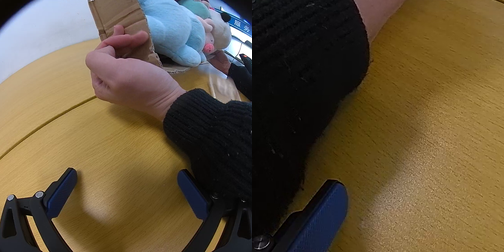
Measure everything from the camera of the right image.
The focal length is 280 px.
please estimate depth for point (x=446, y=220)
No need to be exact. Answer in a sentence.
Point (x=446, y=220) appears at a camera distance of 12 cm.
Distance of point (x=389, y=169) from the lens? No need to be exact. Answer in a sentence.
Point (x=389, y=169) is at a depth of 14 cm.
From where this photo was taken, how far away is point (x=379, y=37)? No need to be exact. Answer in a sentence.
Seen from the camera, point (x=379, y=37) lies at a depth of 19 cm.
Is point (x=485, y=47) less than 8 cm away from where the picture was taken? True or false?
false
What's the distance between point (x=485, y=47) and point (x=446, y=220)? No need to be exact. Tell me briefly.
Straight-line distance, point (x=485, y=47) to point (x=446, y=220): 11 cm.
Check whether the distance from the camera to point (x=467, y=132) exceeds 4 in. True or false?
true
